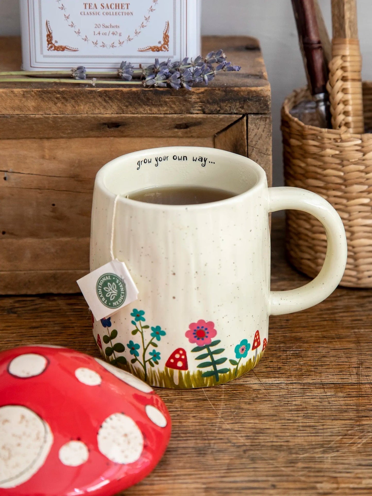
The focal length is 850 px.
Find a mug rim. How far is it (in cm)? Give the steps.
Position in the image: (179, 207)
Endpoints: (95, 180), (265, 178)
Size in the image = sqrt((265 - 95)^2 + (180 - 178)^2) = 170 px
Physical size ≈ 8.5 cm
Distance from the camera = focal length * physical size / size in the image = 850 * 8.5 / 170 = 42.5 cm
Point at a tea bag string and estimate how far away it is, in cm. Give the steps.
Position in the image: (113, 227)
Endpoints: (111, 259), (117, 194)
Size in the image = sqrt((117 - 111)^2 + (259 - 194)^2) = 65 px
Physical size ≈ 3.2 cm
Distance from the camera = focal length * physical size / size in the image = 850 * 3.2 / 65 = 41.8 cm
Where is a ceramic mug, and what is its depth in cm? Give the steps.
Position in the image: (199, 266)
Endpoints: (181, 387), (213, 149)
Size in the image = sqrt((213 - 181)^2 + (387 - 149)^2) = 240 px
Physical size ≈ 12.0 cm
Distance from the camera = focal length * physical size / size in the image = 850 * 12.0 / 240 = 42.5 cm
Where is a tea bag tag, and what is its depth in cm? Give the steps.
Position in the image: (108, 288)
Endpoints: (88, 305), (128, 271)
Size in the image = sqrt((128 - 88)^2 + (305 - 271)^2) = 52 px
Physical size ≈ 2.6 cm
Distance from the camera = focal length * physical size / size in the image = 850 * 2.6 / 52 = 42.5 cm
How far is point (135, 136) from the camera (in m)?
0.497
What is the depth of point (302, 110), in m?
0.551
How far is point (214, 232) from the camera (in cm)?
40.7
